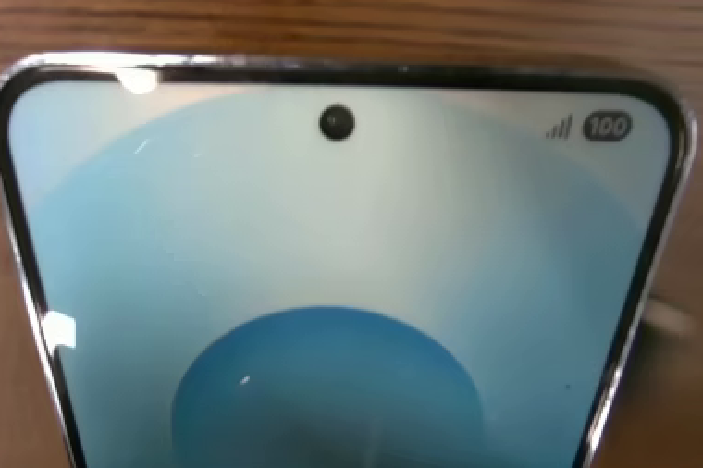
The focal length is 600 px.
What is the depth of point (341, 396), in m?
0.070
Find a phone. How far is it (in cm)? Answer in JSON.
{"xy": [337, 245], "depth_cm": 6.1}
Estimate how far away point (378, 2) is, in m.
0.098
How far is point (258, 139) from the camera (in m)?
0.057
